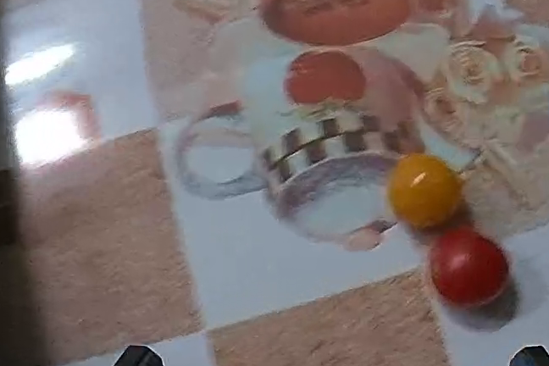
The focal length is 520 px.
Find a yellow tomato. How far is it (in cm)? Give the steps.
Pixel: (424, 189)
Opposite edges: (386, 192), (463, 192)
Apparent size = 463 - 386 = 77 px
Actual size ≈ 2.2 cm
Distance = focal length × actual size / apparent size = 520 × 2.2 / 77 = 14.9 cm
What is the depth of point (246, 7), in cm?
16.8
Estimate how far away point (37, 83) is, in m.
0.153
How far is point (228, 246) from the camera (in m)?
0.149
